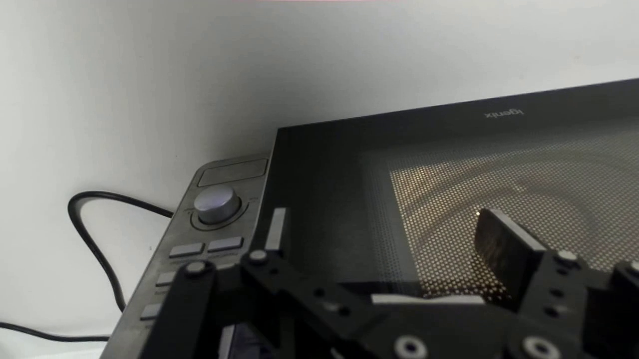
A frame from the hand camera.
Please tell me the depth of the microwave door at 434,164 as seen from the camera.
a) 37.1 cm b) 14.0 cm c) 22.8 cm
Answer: c
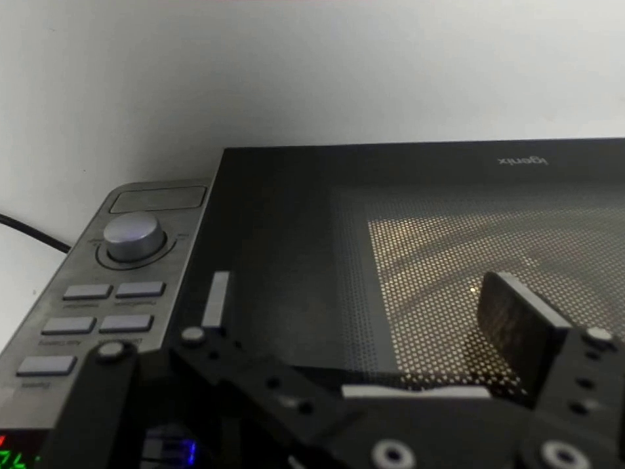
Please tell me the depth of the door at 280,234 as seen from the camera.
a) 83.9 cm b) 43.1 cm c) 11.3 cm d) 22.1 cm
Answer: d
